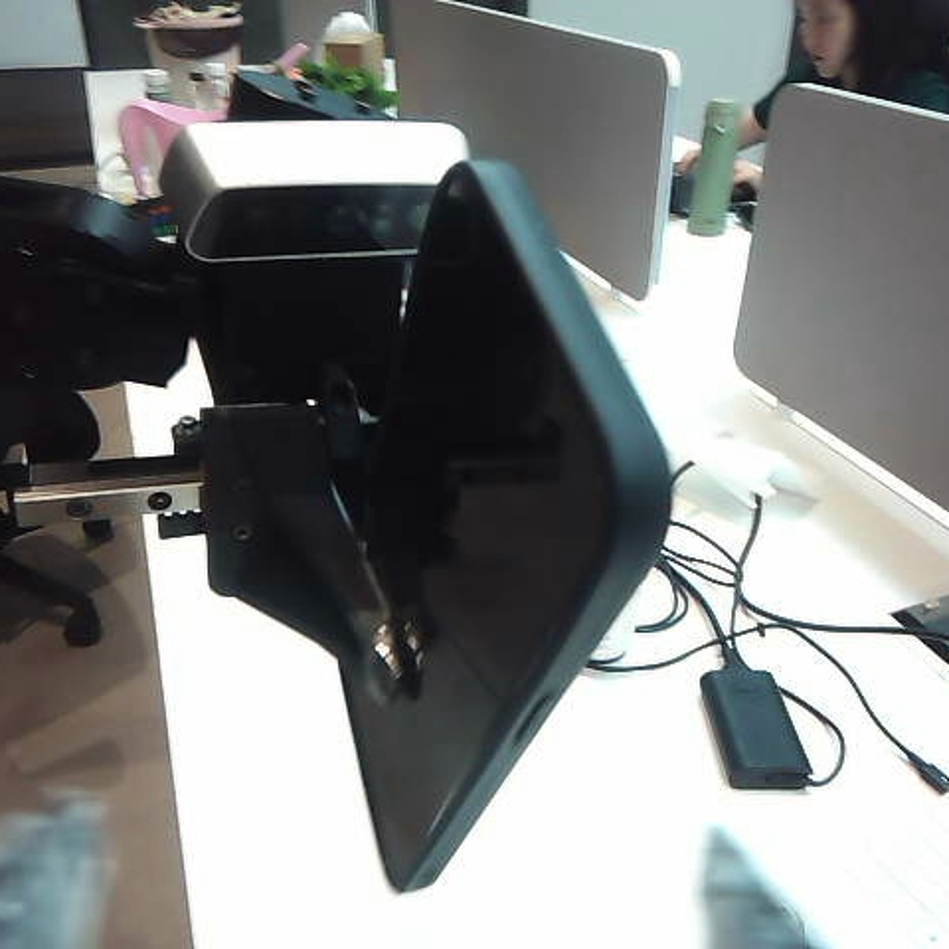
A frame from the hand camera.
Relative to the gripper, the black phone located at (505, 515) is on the right.
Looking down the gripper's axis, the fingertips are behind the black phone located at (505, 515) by 6.3 centimetres.
